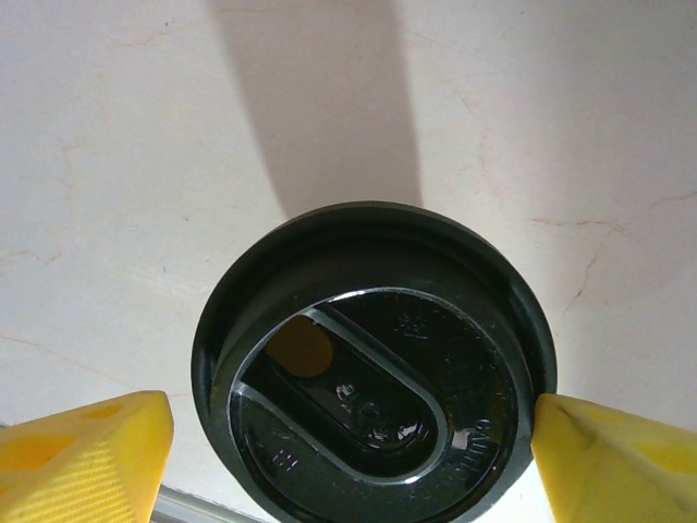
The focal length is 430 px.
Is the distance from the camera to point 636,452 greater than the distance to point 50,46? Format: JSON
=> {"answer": false}
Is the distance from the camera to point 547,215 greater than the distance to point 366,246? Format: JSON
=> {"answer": true}
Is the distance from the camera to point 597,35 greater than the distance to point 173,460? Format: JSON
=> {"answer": false}
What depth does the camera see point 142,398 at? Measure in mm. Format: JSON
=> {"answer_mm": 87}
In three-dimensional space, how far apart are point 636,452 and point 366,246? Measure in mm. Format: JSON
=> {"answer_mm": 59}
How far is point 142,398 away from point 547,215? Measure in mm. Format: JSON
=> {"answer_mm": 183}
